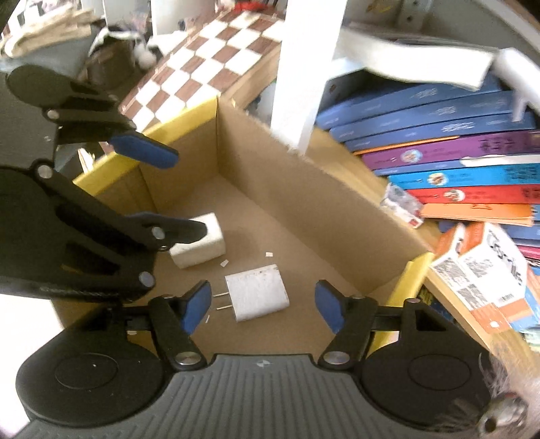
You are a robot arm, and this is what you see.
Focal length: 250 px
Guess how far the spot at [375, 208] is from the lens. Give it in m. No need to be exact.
0.17 m.
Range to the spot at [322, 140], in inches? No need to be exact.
12 in.
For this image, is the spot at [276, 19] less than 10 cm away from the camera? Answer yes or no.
No.
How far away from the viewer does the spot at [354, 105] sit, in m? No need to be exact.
0.26 m.
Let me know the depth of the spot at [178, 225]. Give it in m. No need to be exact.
0.14 m.
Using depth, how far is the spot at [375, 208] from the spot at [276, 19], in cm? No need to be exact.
26 cm.
